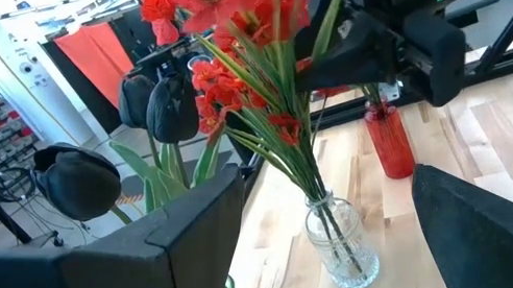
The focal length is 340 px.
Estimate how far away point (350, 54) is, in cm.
24.4
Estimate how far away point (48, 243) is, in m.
2.843
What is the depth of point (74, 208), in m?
0.172
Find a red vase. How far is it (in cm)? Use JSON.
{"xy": [383, 120], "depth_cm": 46.2}
